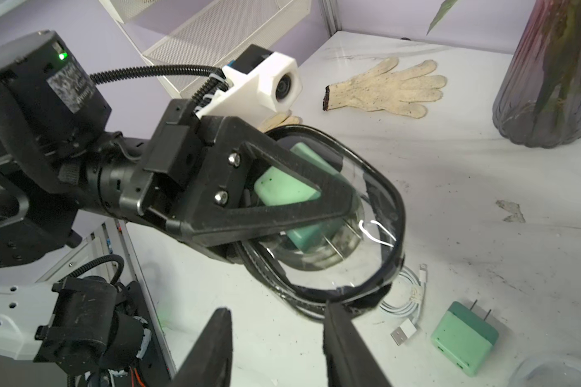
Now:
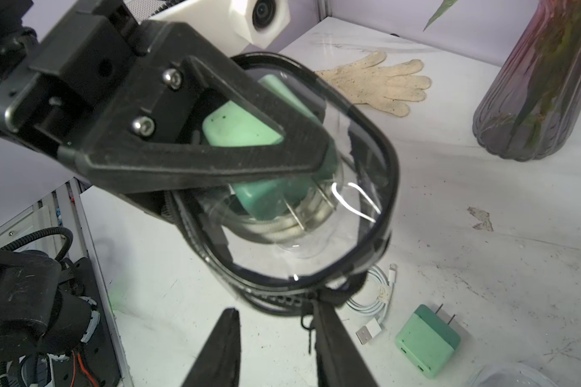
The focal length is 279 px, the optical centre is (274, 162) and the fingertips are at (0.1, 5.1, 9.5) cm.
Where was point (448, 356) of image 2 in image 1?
[487, 352]
